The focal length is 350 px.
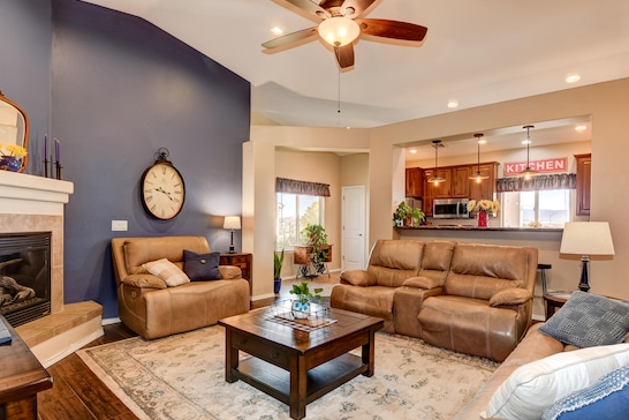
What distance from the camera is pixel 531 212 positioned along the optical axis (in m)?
7.76

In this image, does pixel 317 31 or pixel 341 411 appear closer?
pixel 341 411

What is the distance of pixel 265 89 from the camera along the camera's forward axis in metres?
5.83

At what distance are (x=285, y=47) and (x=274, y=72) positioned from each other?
2.03 m

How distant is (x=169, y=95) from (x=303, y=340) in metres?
3.94

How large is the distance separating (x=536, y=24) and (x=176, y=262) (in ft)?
15.5

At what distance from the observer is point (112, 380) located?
8.65 ft

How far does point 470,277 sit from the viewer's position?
12.3 feet

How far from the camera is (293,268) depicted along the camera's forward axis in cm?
767

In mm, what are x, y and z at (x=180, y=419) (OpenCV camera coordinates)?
(-820, 1278, 2142)

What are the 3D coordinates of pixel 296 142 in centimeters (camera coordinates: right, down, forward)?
(-30, -112, 594)

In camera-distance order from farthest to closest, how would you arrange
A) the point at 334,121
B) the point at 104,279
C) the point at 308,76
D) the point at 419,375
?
1. the point at 334,121
2. the point at 308,76
3. the point at 104,279
4. the point at 419,375

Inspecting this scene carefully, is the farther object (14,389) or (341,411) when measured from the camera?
(341,411)

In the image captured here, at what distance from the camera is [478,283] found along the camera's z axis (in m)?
3.62

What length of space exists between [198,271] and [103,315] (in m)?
1.21

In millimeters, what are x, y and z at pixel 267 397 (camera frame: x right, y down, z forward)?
(-321, 1288, 2410)

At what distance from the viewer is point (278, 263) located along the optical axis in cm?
617

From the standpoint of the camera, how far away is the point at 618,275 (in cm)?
380

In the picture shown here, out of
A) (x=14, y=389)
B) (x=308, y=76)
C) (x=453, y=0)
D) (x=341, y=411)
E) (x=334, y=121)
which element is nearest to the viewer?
(x=14, y=389)

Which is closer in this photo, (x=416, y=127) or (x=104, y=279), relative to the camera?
(x=104, y=279)

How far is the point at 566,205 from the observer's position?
734 centimetres

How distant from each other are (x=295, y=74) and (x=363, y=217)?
4226 millimetres

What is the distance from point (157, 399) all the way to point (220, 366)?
60 centimetres
